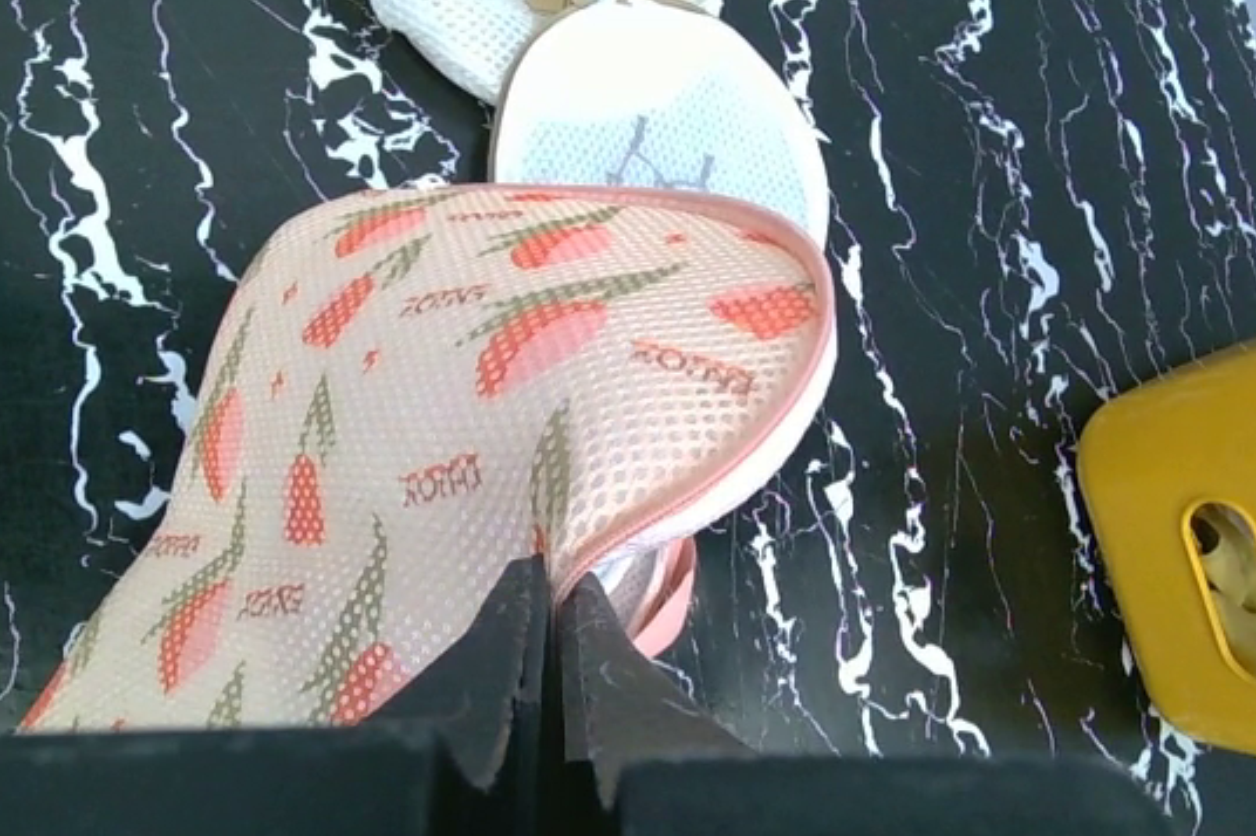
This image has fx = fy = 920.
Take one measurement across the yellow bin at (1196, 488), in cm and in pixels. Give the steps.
Real span ≈ 18.3 cm
Edges: (1198, 361), (1198, 738)
Span in pixels = 738 - 361 = 377 px
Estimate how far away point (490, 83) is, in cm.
35.9
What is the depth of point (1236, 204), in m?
0.561
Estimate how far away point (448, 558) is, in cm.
16.9
